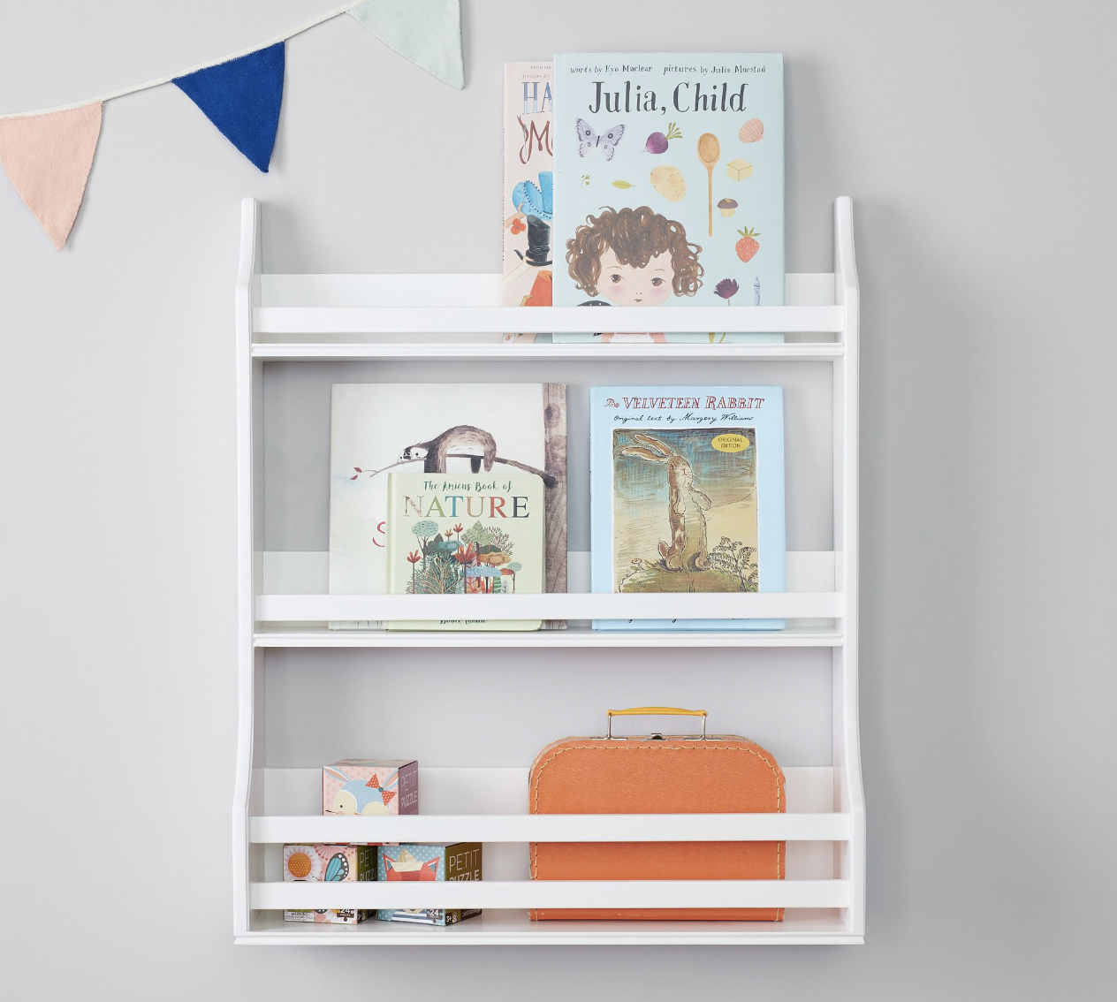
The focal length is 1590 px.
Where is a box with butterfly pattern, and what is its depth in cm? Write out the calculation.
Position in the image: (329, 871)
Edge pixels: (284, 880), (376, 870)
Span in the image = √((376 − 284)² + (880 − 870)²) = 93 px
True span ≈ 9.0 cm
Depth = focal length × true span / span in the image = 1590 × 9.0 / 93 = 153.9 cm
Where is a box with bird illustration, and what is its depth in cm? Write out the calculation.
Position in the image: (430, 871)
Edge pixels: (380, 879), (481, 867)
Span in the image = √((481 − 380)² + (879 − 867)²) = 102 px
True span ≈ 10.0 cm
Depth = focal length × true span / span in the image = 1590 × 10.0 / 102 = 155.9 cm
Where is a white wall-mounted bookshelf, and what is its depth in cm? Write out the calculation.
Position in the image: (500, 790)
Edge pixels: (411, 276), (646, 941)
Span in the image = √((646 − 411)² + (941 − 276)²) = 705 px
True span ≈ 69.5 cm
Depth = focal length × true span / span in the image = 1590 × 69.5 / 705 = 156.7 cm
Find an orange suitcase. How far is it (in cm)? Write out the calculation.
Position in the image: (657, 793)
Edge pixels: (529, 807), (782, 808)
Span in the image = √((782 − 529)² + (808 − 807)²) = 253 px
True span ≈ 24.8 cm
Depth = focal length × true span / span in the image = 1590 × 24.8 / 253 = 155.9 cm
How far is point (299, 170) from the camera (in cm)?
163.4
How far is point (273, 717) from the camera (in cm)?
163.2
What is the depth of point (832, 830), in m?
1.564
